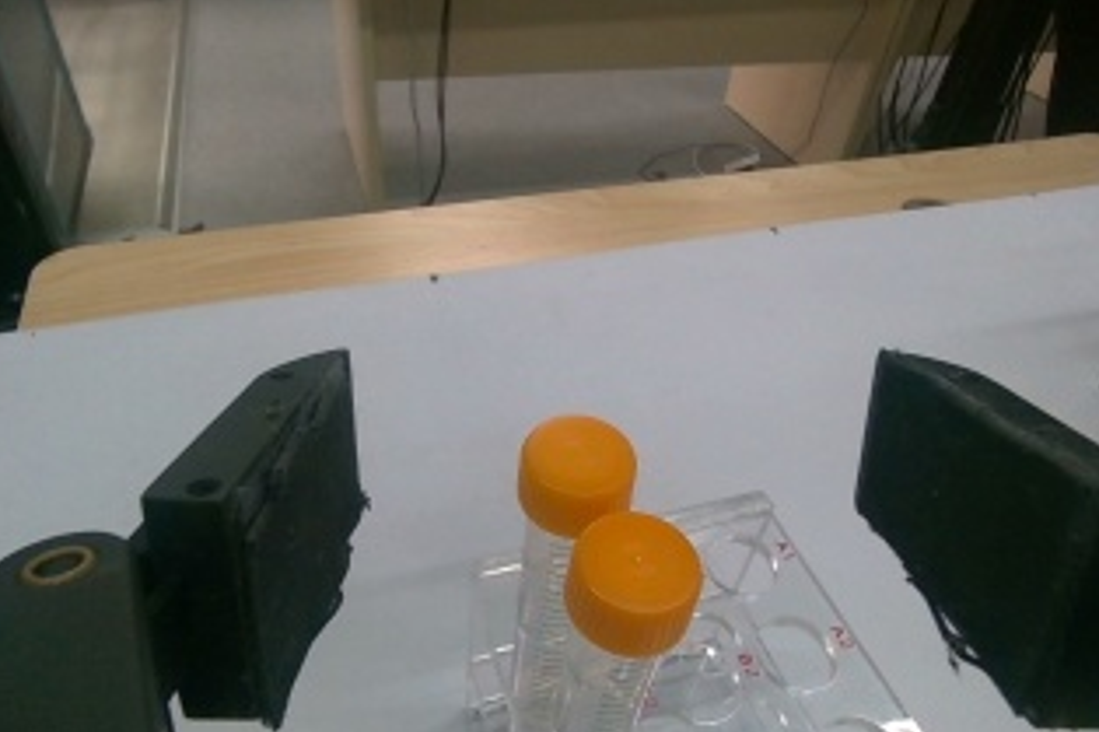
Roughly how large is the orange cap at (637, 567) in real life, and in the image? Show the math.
Real size ≈ 2.1 cm
Endpoints: (611, 648), (654, 518)
Size in the image = √((654 − 611)² + (648 − 518)²) = 137 px
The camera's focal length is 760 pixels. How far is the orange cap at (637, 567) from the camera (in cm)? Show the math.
Depth = focal length × real size / size in the image = 760 × 2.1 / 137 = 11.6 cm
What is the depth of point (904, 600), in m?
0.258
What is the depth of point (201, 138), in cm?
197.4
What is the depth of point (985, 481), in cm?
7.7
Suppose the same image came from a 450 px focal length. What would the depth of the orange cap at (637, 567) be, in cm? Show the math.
Depth = focal length × real size / size in the image = 450 × 2.1 / 137 = 6.9 cm
